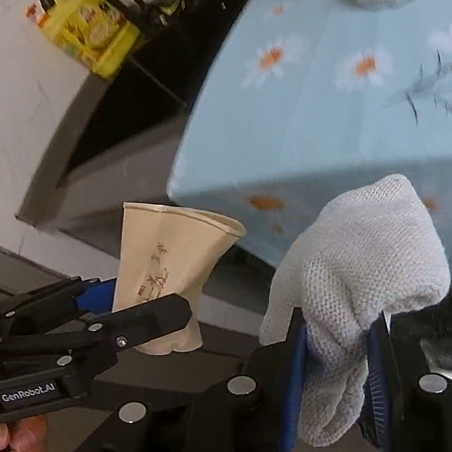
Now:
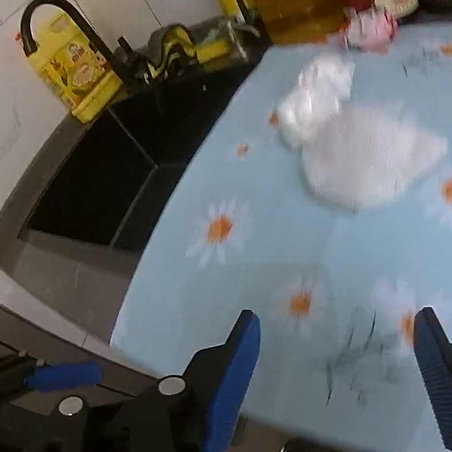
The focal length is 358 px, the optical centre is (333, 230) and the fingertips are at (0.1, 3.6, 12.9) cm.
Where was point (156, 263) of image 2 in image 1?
[212, 104]
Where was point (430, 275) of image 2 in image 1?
out of view
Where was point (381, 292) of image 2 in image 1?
[437, 37]
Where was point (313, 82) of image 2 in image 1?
out of view
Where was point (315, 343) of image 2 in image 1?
[389, 84]
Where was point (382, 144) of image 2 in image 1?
out of view
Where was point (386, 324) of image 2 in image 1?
[450, 53]
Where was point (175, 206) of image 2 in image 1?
[221, 64]
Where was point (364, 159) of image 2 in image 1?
out of view
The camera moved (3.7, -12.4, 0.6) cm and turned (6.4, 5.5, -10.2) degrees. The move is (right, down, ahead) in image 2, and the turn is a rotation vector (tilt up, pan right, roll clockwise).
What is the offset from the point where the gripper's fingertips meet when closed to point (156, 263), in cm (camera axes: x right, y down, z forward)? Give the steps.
Match in image 1: (212, 104)
Lens distortion: too large to triangulate
Depth ≈ 28.0 cm
Right of the camera ≈ -15.2 cm
Down from the camera ≈ 2.8 cm
From the fingertips = (right, down, depth) - fingertips = (-15.2, 2.8, 28.0) - (0.1, 3.6, 12.9) = (-15.3, -0.8, 15.1) cm
Between the fingers? no
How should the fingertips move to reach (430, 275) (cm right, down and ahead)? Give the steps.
Match in image 1: out of view, so can't triangulate
Depth ≈ 20.3 cm
Right of the camera ≈ 5.7 cm
Down from the camera ≈ 2.6 cm
From the fingertips = (right, down, depth) - fingertips = (5.7, 2.6, 20.3) - (0.1, 3.6, 12.9) = (5.6, -1.0, 7.4) cm
Between the fingers? no
